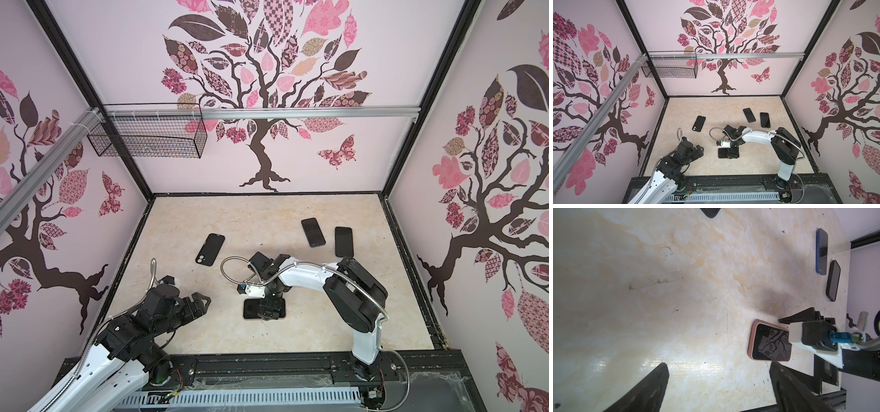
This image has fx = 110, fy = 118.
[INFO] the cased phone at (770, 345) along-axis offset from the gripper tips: 135 millimeters
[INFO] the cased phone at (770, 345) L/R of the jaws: right
